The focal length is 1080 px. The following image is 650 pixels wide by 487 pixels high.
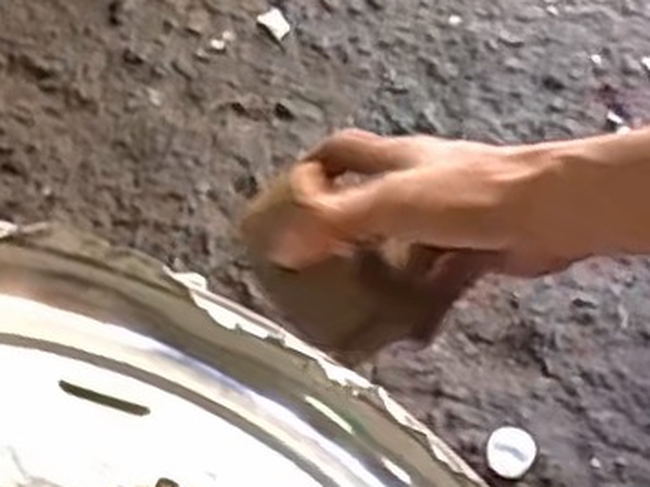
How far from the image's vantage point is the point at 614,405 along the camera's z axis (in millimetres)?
746

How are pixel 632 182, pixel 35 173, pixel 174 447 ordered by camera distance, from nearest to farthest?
pixel 632 182
pixel 174 447
pixel 35 173

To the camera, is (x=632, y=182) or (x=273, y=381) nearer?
(x=632, y=182)

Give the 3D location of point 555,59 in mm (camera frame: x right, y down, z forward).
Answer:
(199, -158, 929)

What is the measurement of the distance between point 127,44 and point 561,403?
48.4 cm

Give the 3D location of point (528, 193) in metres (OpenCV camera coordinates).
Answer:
(0.087, -0.021, 0.459)

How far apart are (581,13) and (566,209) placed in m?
0.548

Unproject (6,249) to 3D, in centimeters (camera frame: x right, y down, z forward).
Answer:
(-18.2, 0.4, 62.5)

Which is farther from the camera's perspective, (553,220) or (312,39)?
(312,39)

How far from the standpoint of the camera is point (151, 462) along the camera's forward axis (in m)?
0.613

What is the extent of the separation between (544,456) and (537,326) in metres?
0.106

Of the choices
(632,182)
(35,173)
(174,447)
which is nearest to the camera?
(632,182)

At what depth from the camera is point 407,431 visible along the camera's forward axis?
0.652 meters

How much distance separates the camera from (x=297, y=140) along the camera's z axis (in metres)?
0.894

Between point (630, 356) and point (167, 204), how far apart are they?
375 millimetres

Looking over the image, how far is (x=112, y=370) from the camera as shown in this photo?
0.652 meters

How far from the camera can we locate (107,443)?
1.988 feet

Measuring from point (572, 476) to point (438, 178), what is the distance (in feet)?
1.087

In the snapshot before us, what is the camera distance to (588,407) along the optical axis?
748 millimetres

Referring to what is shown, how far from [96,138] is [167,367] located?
29.8 centimetres

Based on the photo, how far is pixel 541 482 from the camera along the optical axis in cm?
71.2

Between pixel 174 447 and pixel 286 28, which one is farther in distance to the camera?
pixel 286 28

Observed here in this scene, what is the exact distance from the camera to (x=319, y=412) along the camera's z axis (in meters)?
0.668
